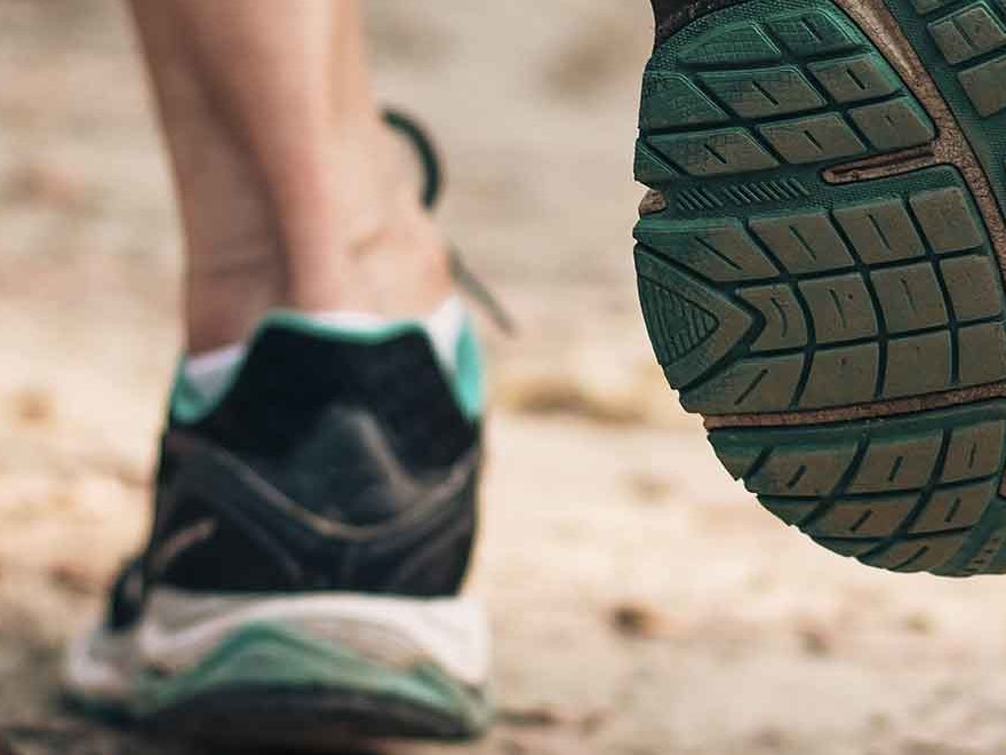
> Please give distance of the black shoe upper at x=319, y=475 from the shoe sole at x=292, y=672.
5.2 cm
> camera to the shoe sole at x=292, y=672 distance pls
68.7 cm
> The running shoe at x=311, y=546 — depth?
70.8 cm
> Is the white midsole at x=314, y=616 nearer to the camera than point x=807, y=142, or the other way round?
point x=807, y=142
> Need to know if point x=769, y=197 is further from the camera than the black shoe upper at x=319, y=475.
no
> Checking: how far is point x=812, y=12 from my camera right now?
58.2 cm
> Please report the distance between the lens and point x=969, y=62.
57.8 cm
